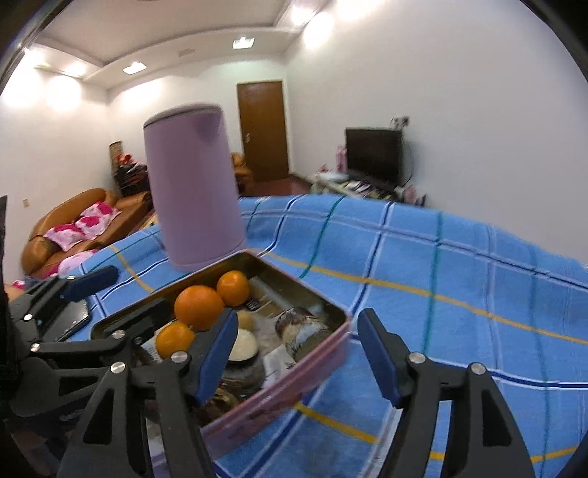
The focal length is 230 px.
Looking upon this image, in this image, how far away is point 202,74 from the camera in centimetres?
289.5

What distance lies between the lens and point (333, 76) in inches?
79.73

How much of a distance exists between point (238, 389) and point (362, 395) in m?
0.09

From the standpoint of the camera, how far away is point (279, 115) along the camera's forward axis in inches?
146.64

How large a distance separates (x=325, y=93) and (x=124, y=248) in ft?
9.49

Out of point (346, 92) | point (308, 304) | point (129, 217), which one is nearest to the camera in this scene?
point (308, 304)

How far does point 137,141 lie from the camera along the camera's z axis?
3.04 m

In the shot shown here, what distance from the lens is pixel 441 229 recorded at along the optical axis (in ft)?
0.82

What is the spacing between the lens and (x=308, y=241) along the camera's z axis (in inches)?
12.37

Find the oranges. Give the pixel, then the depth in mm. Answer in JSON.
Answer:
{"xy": [198, 307], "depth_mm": 180}

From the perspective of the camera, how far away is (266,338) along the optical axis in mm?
192

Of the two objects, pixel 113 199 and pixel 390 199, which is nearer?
pixel 390 199

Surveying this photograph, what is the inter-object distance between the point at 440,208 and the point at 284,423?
1.59 metres

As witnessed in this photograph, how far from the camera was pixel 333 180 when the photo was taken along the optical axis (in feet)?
6.78

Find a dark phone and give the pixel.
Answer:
(75, 318)

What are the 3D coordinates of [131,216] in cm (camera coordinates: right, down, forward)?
(-198.1, -44.7, 214.2)

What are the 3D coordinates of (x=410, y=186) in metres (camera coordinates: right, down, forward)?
(0.836, -0.488, 1.461)

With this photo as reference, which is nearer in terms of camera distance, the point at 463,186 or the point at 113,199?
the point at 463,186

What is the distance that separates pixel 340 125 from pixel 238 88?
2.45 m
